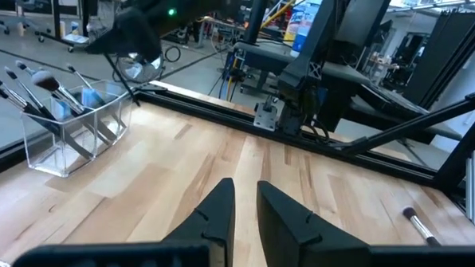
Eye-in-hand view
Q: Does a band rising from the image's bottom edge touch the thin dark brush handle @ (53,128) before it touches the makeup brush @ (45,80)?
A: yes
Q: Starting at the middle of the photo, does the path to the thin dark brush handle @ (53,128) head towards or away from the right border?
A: away from
